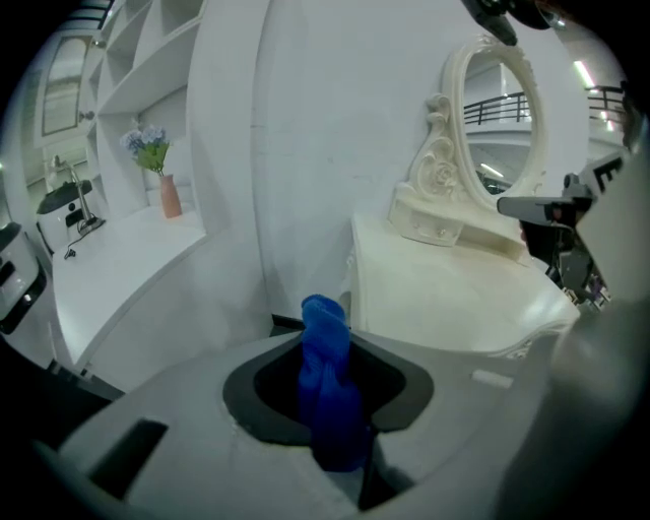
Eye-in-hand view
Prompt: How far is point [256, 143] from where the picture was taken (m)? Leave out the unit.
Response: 0.400

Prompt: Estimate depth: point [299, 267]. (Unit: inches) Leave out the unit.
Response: 25.7

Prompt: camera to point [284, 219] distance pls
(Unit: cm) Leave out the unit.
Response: 54.5

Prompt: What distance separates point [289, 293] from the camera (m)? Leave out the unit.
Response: 0.747

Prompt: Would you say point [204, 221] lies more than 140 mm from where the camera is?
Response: Yep.

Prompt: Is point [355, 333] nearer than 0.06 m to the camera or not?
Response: Nope.

